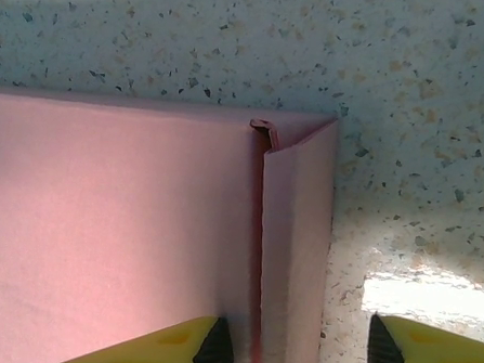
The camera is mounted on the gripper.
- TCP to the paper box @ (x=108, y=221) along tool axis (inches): 0.5
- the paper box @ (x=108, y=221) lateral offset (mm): left 43
